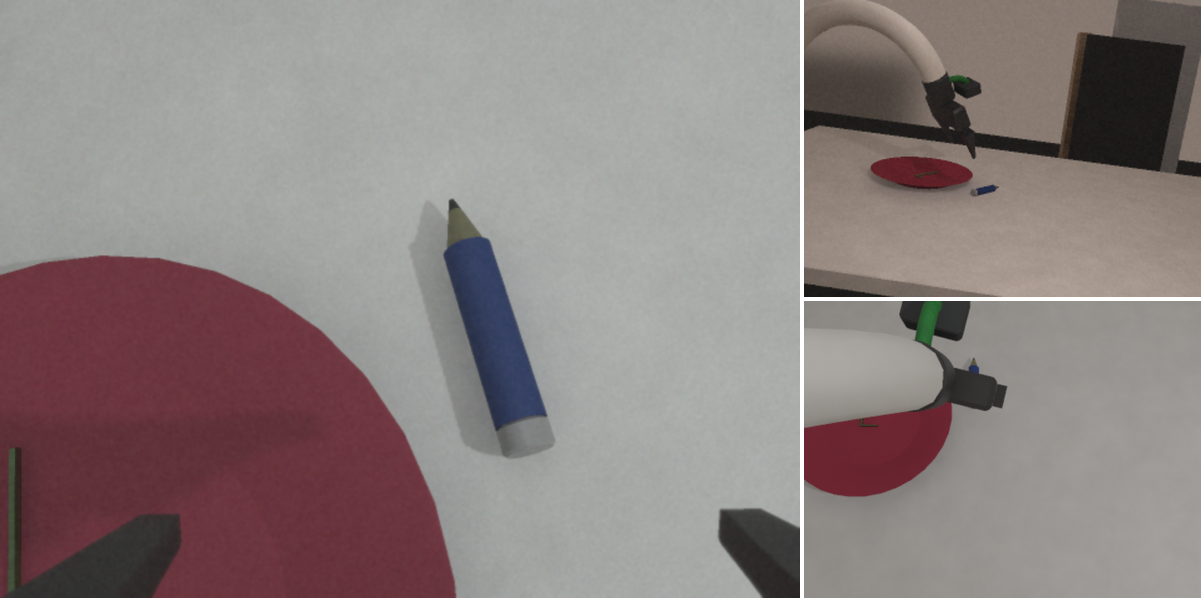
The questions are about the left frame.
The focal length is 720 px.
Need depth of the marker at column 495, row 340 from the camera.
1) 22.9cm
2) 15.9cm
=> 1)
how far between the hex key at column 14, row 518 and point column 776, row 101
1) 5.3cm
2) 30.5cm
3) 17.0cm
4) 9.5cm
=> 2)
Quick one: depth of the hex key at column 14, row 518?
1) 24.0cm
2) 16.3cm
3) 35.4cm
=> 1)
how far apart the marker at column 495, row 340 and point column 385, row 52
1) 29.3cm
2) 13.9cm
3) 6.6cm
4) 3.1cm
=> 2)
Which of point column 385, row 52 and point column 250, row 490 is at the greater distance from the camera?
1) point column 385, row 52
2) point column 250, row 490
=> 1)
